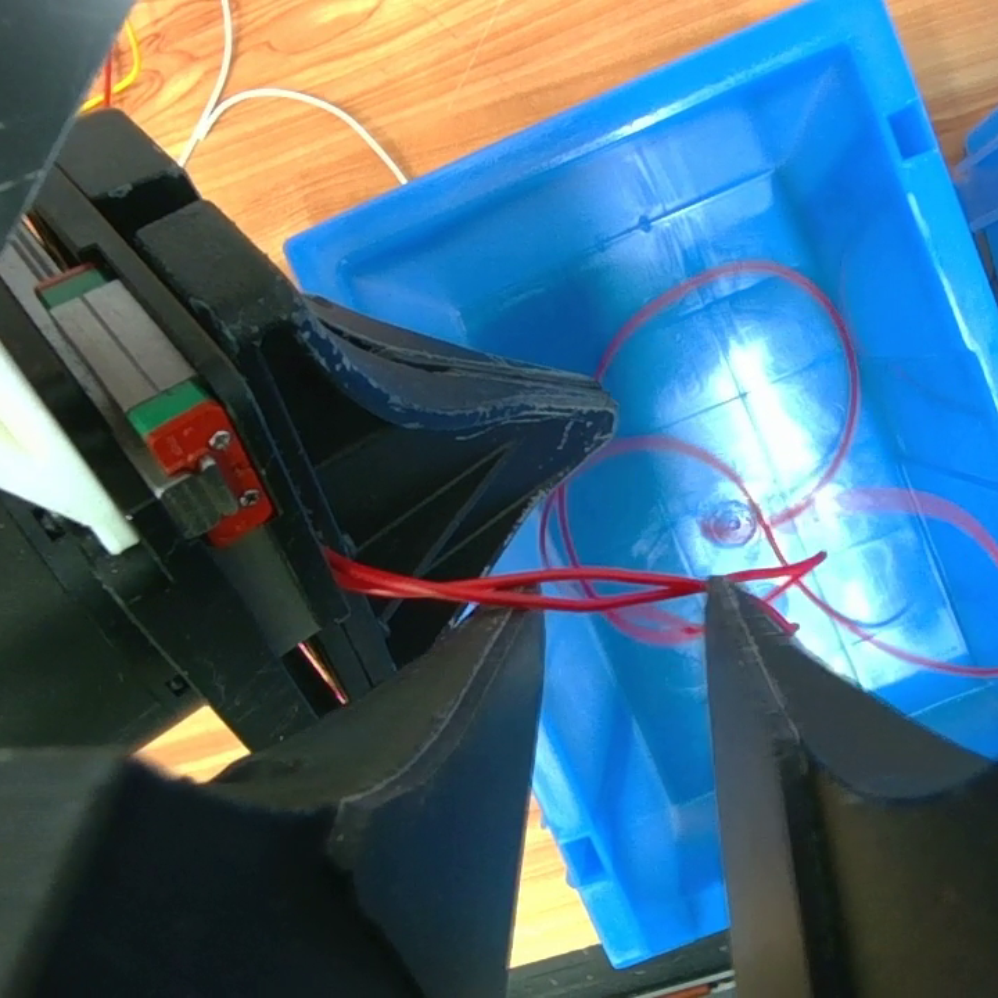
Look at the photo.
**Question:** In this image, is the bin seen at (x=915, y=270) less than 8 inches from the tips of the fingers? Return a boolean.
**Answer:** True

